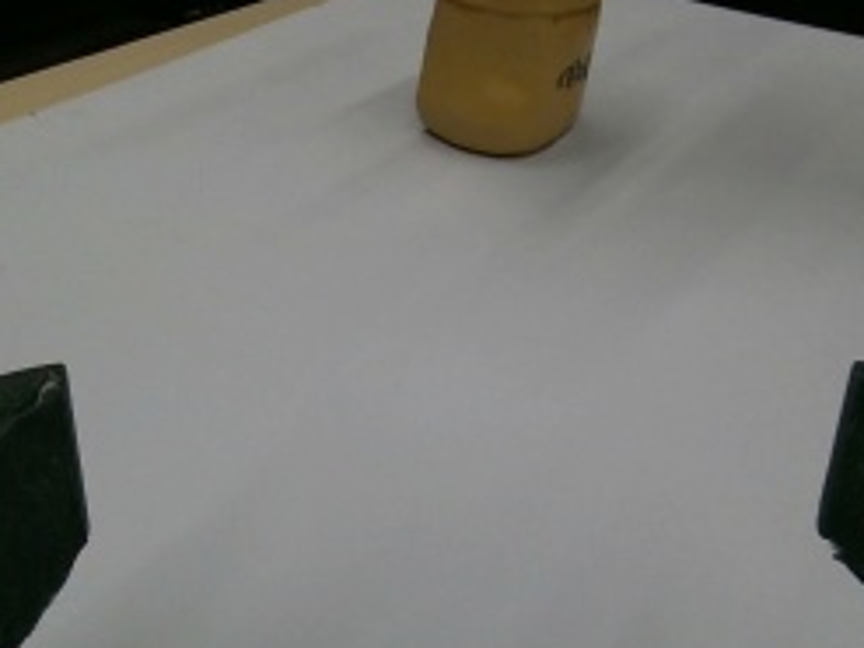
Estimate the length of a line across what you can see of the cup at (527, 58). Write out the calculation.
Real span: about 6.9 cm
Edge pixels: (429, 41), (587, 69)
Span in pixels = sqrt((587 - 429)^2 + (69 - 41)^2) = 160 px
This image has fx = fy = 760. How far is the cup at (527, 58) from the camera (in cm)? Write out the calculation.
Distance = focal length * real span / span in pixels = 760 * 6.9 / 160 = 32.8 cm
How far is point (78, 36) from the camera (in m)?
1.04
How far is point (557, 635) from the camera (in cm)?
16.8
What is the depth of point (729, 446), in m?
0.21
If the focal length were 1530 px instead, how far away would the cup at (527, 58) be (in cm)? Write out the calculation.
Distance = focal length * real span / span in pixels = 1530 * 6.9 / 160 = 66.0 cm
